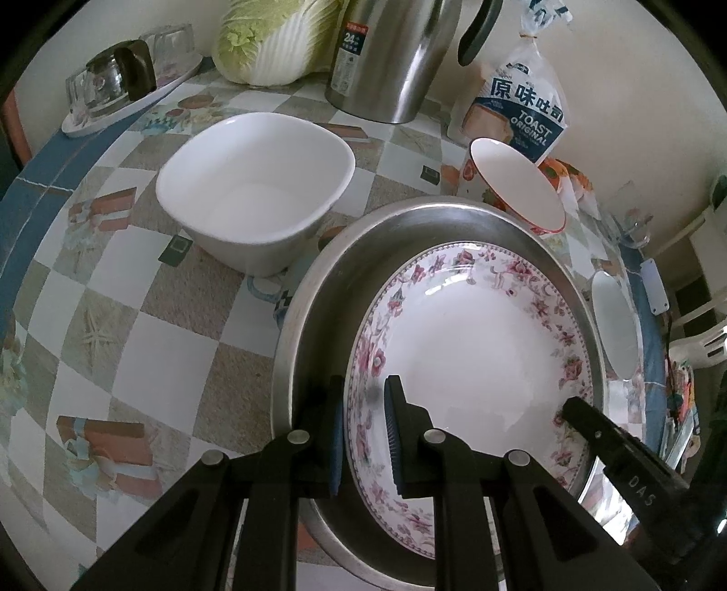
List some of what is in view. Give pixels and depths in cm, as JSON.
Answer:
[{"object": "square white bowl", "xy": [255, 191], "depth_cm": 19.9}, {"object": "steel basin", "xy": [318, 291], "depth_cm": 10.9}, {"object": "desk", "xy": [191, 328], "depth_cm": 15.3}]

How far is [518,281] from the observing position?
164 millimetres

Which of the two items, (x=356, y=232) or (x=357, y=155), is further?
(x=357, y=155)

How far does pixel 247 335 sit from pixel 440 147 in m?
0.298

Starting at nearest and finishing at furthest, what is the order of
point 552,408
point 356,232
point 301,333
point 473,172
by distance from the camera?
point 301,333 → point 356,232 → point 552,408 → point 473,172

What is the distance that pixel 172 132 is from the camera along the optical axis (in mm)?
203

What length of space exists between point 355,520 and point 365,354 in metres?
0.071

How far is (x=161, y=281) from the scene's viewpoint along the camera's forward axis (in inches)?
6.13

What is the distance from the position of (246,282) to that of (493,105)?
0.324 meters

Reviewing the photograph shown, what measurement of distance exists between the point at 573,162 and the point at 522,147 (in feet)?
0.798

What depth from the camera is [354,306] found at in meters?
0.119

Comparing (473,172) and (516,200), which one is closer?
(473,172)

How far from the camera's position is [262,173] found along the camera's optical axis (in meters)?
0.191

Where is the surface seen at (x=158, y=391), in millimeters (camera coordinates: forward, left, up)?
(133, 125, -49)

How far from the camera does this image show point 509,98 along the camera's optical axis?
0.702 ft

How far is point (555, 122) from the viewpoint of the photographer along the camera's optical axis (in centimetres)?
20.9

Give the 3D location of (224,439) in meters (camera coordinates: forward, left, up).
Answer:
(0.135, 0.080, -0.074)

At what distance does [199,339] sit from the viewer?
15.2cm
